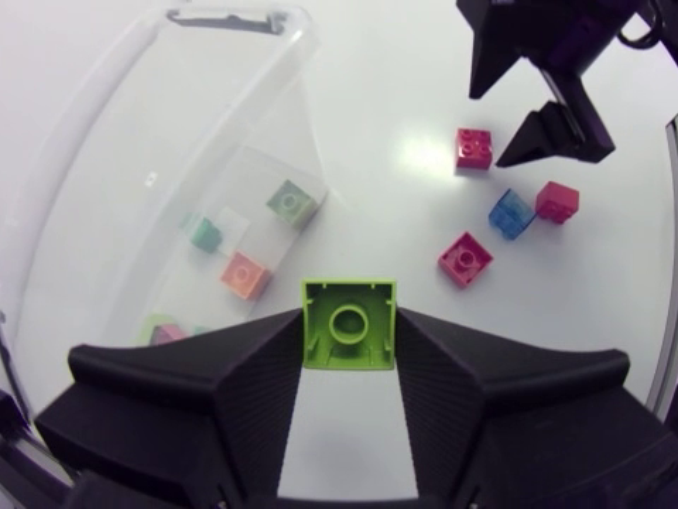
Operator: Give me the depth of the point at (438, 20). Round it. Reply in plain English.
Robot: Its depth is about 13 in.
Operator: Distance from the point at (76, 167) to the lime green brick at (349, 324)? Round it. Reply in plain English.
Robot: 10 in
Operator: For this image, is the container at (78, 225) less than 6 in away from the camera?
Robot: No
